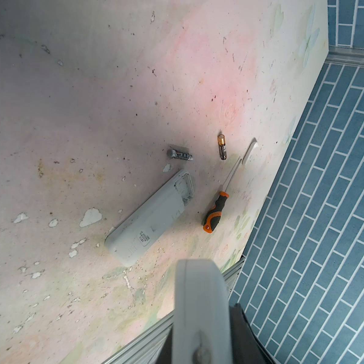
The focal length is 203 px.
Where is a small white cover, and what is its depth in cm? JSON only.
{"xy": [250, 152], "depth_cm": 42.9}
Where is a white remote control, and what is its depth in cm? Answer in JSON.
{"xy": [150, 217], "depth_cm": 24.5}
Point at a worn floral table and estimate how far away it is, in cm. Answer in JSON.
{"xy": [49, 110], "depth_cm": 14.2}
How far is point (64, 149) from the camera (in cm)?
15.9
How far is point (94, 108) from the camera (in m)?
0.164
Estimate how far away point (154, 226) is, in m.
0.258
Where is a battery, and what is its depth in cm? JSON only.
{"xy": [222, 146], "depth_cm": 33.2}
